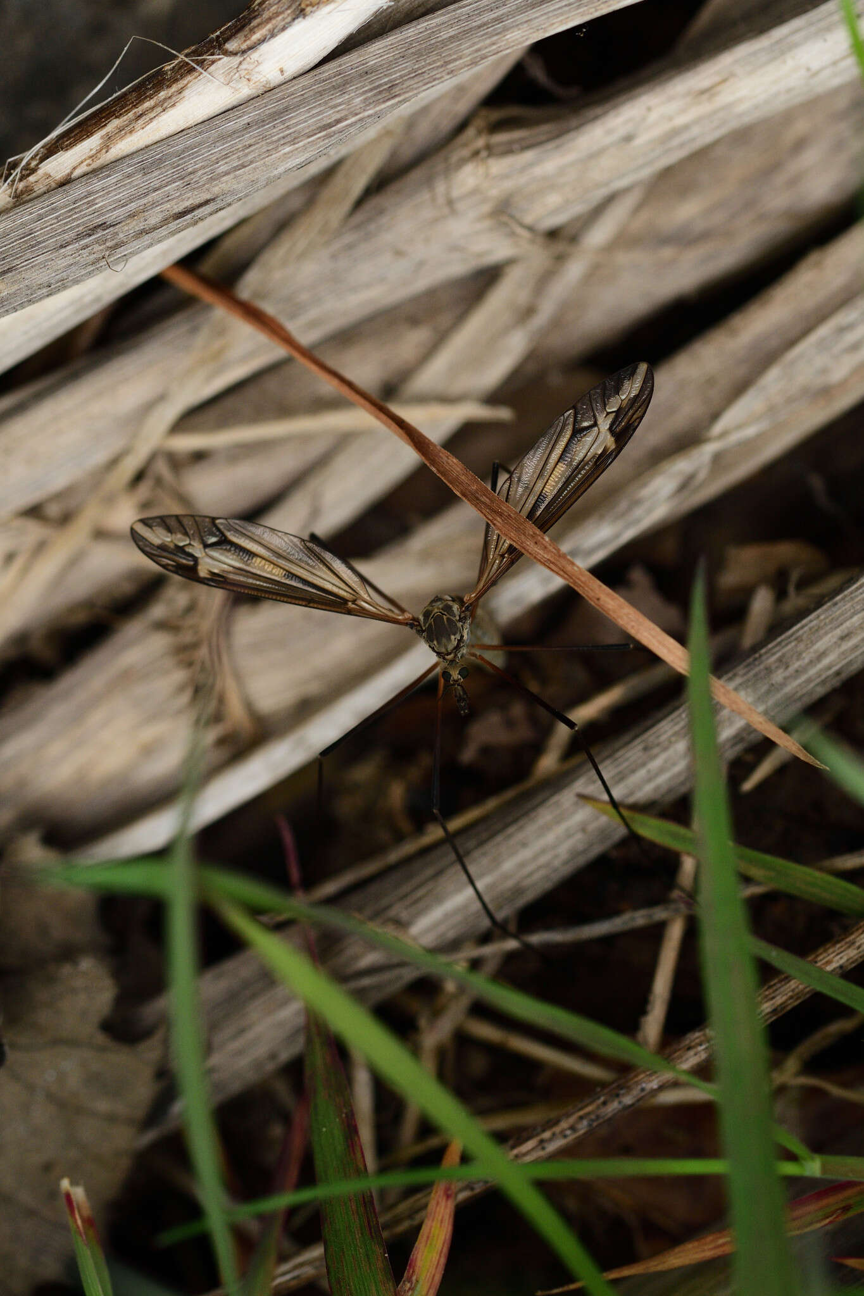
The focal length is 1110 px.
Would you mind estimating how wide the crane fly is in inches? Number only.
1.5
